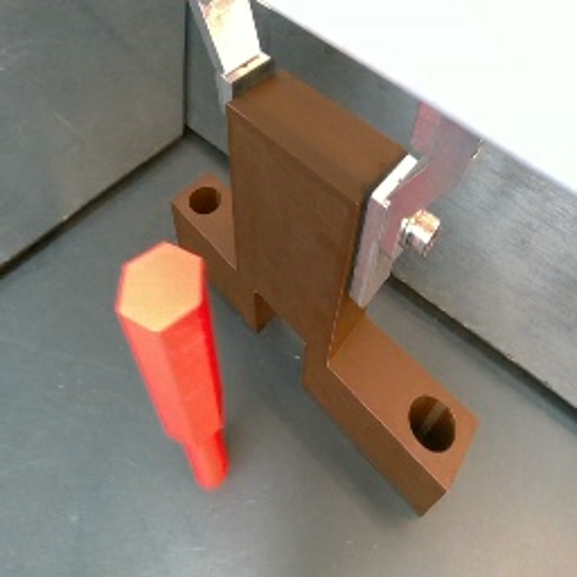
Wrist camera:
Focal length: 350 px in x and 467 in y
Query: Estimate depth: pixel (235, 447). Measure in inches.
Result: Roughly 6.7 inches from the viewpoint.
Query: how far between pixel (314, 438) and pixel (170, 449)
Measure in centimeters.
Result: Close to 7.0 centimeters.
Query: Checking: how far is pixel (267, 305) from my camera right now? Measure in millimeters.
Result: 204 millimeters or so.
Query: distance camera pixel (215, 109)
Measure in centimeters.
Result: 28.0 centimeters, roughly.
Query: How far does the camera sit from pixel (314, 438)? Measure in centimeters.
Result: Around 17.4 centimeters.
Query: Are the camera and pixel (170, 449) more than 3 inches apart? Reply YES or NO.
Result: YES
